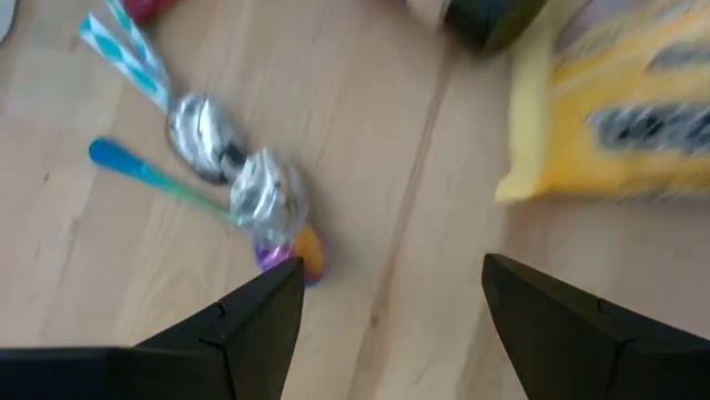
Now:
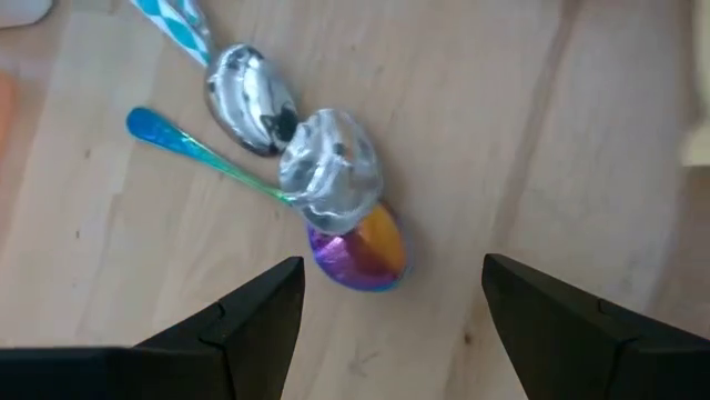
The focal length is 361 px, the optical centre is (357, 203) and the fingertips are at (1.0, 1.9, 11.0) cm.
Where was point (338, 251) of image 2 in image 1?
[276, 261]
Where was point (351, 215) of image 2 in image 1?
[285, 233]
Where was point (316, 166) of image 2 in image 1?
[260, 195]
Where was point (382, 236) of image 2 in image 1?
[308, 248]
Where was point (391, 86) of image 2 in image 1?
[318, 131]
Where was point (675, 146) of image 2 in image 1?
[495, 186]
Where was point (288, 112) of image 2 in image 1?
[235, 149]
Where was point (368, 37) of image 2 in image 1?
[301, 93]
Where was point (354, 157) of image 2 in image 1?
[288, 189]
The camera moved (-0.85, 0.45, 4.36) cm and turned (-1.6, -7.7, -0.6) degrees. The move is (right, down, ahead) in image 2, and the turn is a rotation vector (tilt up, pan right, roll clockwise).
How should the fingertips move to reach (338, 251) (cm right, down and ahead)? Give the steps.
Same point in image 1: (276, 261)
Lens distortion: small
Corrected for the turn = (276, 261) rotated by (1.6, 7.7, 0.6) degrees = (325, 249)
Disparity in x = 325 − 338 = -13 px
Pixels from centre = 325 − 357 = -32 px
Depth = (focal length × move right − pixels from centre × move ahead) / disparity = (361 × (-0.85) − (-32) × 4.36) / (-13) = (-306.85 − (-139.52)) / (-13) = -167.33 / (-13) = 12.9 cm
Right of the camera = (x − centre x) × depth / focal length = (338 − 357) × 12.9 / 361 = -0.7 cm
Down from the camera = (y − centre y) × depth / focal length = (251 − 203) × 12.9 / 361 = 1.7 cm
Offset = (right, down, depth) − fingertips = (-0.7, 1.7, 12.9) − (1.0, 1.9, 11.0) = (-1.7, -0.2, 1.9) cm
Between the fingers? no
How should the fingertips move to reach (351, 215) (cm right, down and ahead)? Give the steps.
Same point in image 1: (285, 233)
Lens distortion: small
Corrected for the turn = (285, 233) rotated by (1.6, 7.7, 0.6) degrees = (334, 222)
Disparity in x = 334 − 351 = -17 px
Pixels from centre = 334 − 357 = -23 px
Depth = (focal length × move right − pixels from centre × move ahead) / disparity = (361 × (-0.85) − (-23) × 4.36) / (-17) = (-306.85 − (-100.28)) / (-17) = -206.57 / (-17) = 12.2 cm
Right of the camera = (x − centre x) × depth / focal length = (351 − 357) × 12.2 / 361 = -0.2 cm
Down from the camera = (y − centre y) × depth / focal length = (215 − 203) × 12.2 / 361 = 0.4 cm
Offset = (right, down, depth) − fingertips = (-0.2, 0.4, 12.2) − (1.0, 1.9, 11.0) = (-1.2, -1.5, 1.2) cm
Between the fingers? no
